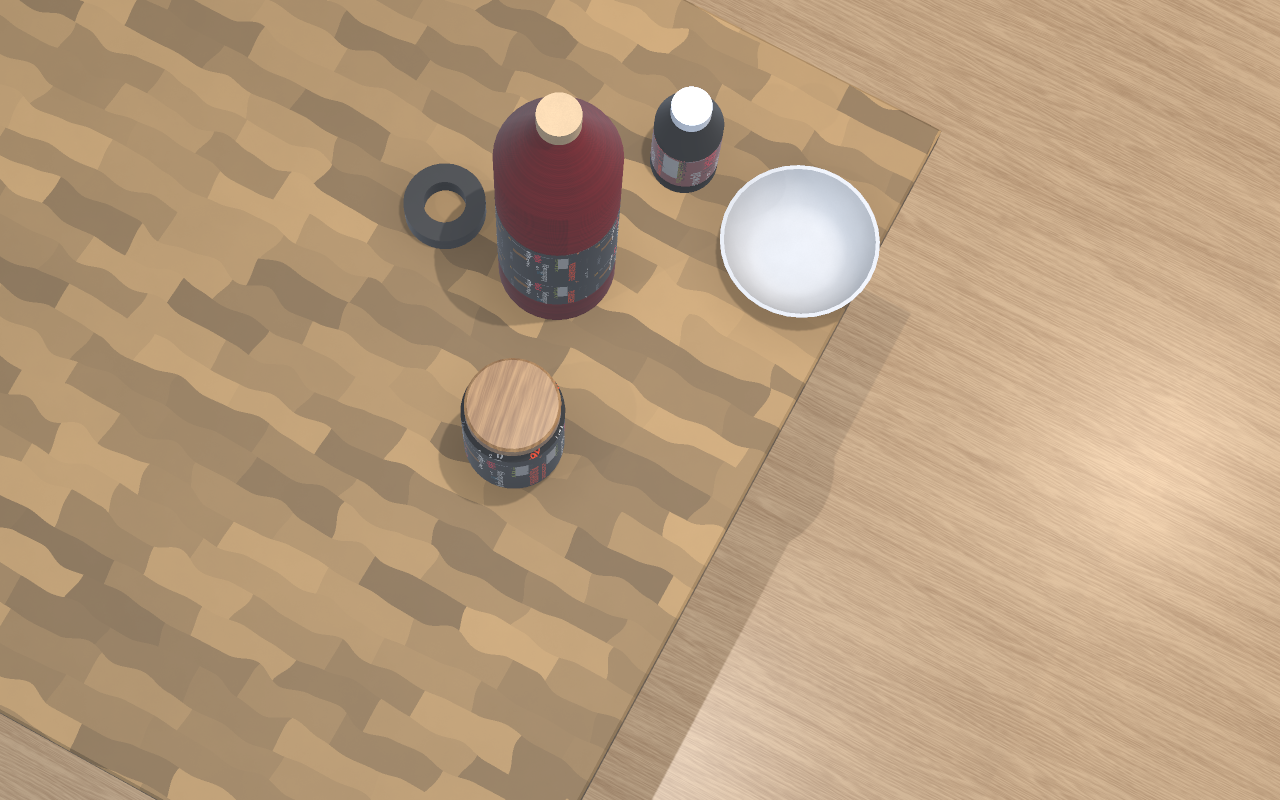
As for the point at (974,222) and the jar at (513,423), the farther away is the point at (974,222).
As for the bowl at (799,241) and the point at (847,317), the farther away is the point at (847,317).
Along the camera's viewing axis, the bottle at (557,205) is 1.72 m out.
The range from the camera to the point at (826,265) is 1.97 m.
